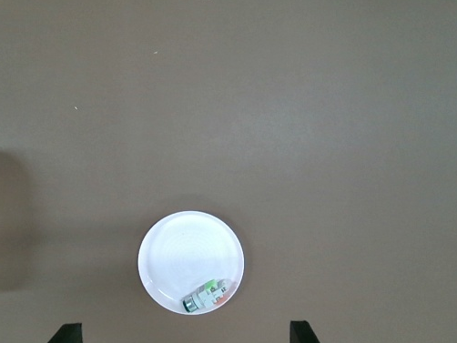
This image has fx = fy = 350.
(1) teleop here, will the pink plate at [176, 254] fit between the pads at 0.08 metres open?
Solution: no
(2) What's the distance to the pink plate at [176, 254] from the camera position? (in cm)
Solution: 62.9 centimetres
